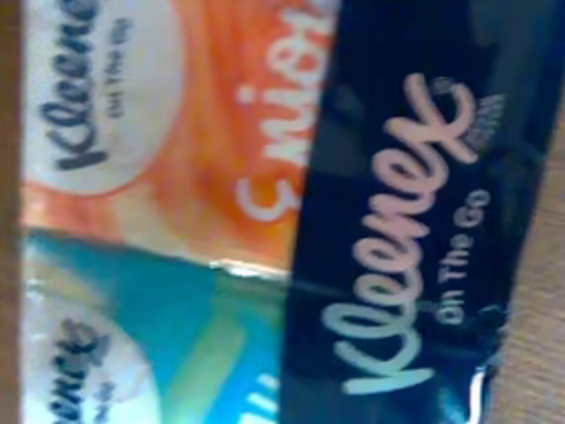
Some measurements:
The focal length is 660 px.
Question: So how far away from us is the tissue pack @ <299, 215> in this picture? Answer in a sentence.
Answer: The image puts the tissue pack @ <299, 215> at a depth of 8.7 cm.

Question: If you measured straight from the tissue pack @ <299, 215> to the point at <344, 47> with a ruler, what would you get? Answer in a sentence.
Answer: From the tissue pack @ <299, 215> to the point at <344, 47> it is 2.2 cm.

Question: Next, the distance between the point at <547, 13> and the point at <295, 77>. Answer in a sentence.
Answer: From the point at <547, 13> to the point at <295, 77> it is 3.2 cm.

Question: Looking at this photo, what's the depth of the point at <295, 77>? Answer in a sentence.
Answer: The distance from the camera to the point at <295, 77> comes out to 8.3 cm.

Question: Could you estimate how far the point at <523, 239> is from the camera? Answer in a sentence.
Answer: By my estimate, the point at <523, 239> is 8.7 cm from the camera.

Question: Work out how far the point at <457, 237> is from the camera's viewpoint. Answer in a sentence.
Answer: Along the camera's viewing axis, the point at <457, 237> is 8.4 cm out.

